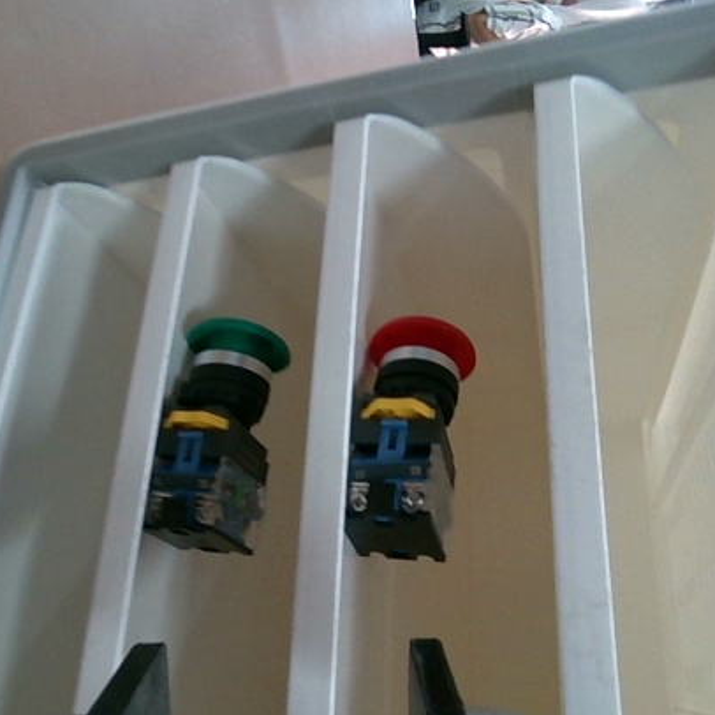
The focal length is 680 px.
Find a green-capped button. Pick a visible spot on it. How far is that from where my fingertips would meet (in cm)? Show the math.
Where the fingertips would meet: at (290, 674), depth ≈ 16.4 cm
Green-capped button: at (219, 333), depth ≈ 23.3 cm
Ahead = object depth - fingertip depth = 23.3 - 16.4 = 6.9 cm
Right of the fingertips ≈ -2.8 cm
Down from the fingertips ≈ -9.0 cm
Straight-line distance = sqrt(ahead^2 + right^2 + down^2) = sqrt(6.9^2 + (-2.8)^2 + (-9.0)^2) = 11.7 cm
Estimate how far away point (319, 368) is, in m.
0.20
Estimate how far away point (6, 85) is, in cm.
27.9
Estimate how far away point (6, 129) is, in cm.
27.9
